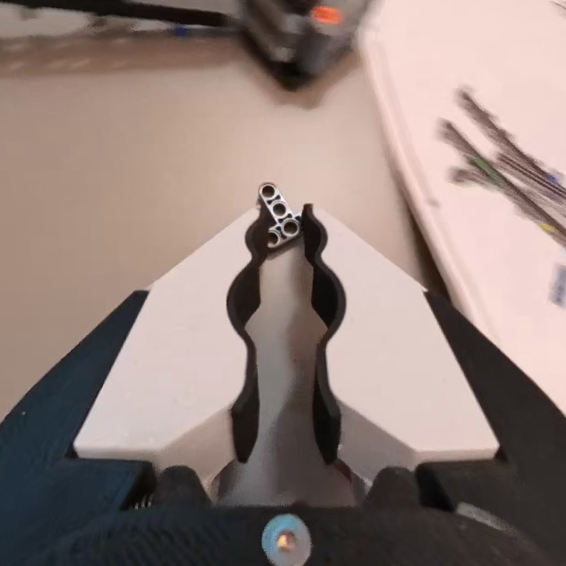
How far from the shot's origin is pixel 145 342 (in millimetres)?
83

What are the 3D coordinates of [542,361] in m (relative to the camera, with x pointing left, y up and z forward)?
(-0.079, -0.023, 0.131)

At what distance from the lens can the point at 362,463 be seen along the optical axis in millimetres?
74

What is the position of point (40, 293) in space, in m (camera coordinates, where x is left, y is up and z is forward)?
(0.087, -0.003, 0.152)

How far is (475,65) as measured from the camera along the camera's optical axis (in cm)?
17.1

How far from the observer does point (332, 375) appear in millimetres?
76

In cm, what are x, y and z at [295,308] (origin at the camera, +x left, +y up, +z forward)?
(-0.4, -0.8, 15.6)

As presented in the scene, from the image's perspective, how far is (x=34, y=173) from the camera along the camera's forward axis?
0.514 feet

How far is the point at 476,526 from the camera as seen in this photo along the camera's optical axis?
0.177 ft

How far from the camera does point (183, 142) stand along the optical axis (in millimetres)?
161

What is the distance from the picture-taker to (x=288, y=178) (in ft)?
0.53

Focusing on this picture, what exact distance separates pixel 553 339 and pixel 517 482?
0.09 metres

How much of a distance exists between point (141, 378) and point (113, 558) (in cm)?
2.9

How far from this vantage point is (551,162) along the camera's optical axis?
0.529 ft
